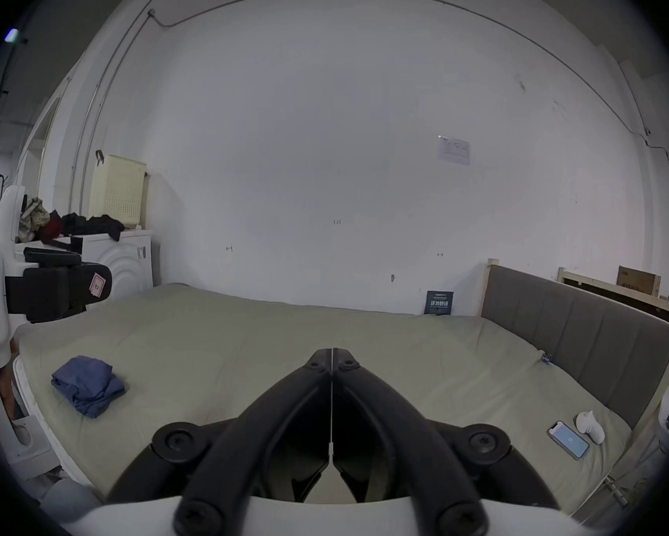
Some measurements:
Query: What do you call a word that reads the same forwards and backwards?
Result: It's called a palindrome.
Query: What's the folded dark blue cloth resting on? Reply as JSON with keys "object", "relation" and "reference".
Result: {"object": "dark blue cloth", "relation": "on", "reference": "bed"}
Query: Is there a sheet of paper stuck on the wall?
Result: Yes, there's a small sheet of paper on the white wall.
Query: Guess how far the bed near column 282, row 347 is from the lens. Answer in a sentence.
Result: The camera is 72.2 centimetres from the bed near column 282, row 347.
Query: Work out how far point column 237, row 94 is from the camera's viewpoint. Tell me briefly.
Result: Looks like 107.9 centimetres.
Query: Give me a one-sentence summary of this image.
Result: A black two-fingered gripper points at a bed with a pale green sheet and a grey headboard, with a few items lying on it, in a room with plain white walls.
Query: Length of the straight line joining point column 233, row 377 and the bed near column 282, row 347? Tell me briefly.
Result: About 22.4 centimetres, straight-line.
